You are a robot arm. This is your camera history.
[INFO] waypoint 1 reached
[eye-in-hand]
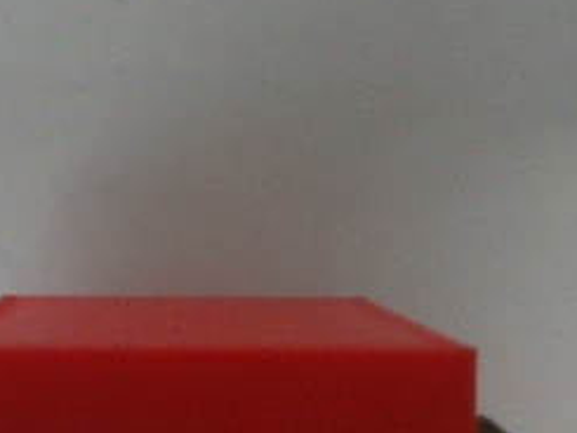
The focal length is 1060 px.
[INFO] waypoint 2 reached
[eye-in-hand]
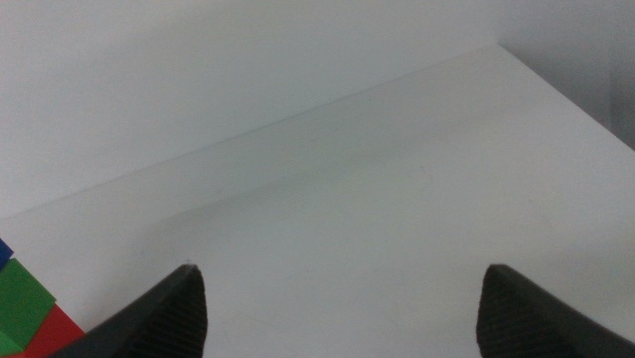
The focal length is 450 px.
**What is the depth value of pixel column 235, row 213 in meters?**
0.47

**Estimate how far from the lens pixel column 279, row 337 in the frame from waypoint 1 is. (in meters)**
0.12

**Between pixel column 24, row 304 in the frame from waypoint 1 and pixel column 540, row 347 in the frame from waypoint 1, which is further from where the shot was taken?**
pixel column 540, row 347 in the frame from waypoint 1

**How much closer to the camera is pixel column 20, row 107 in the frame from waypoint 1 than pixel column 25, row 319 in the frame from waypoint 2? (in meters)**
0.17

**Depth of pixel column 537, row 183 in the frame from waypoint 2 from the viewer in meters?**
0.36

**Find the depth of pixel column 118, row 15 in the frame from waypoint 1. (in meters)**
0.15

